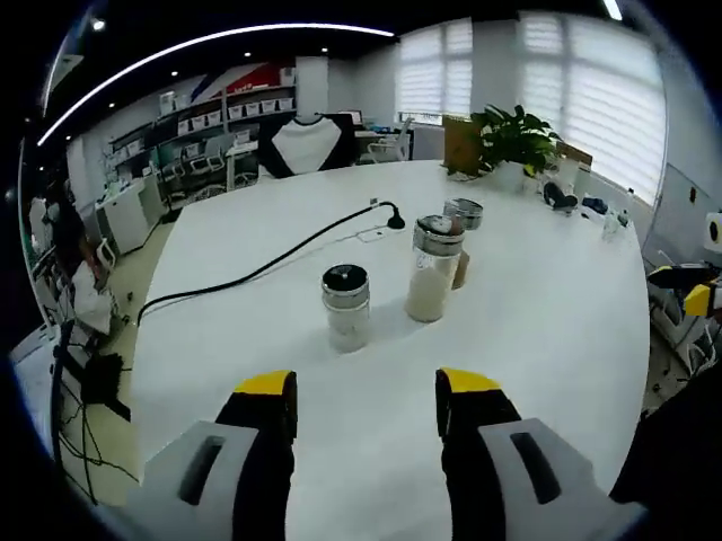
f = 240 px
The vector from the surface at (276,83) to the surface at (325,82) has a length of 0.98 m.
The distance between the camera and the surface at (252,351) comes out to 0.24 m.
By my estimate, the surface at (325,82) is 3.63 m from the camera.
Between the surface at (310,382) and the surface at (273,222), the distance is 0.41 m.
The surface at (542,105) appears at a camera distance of 1.46 m.
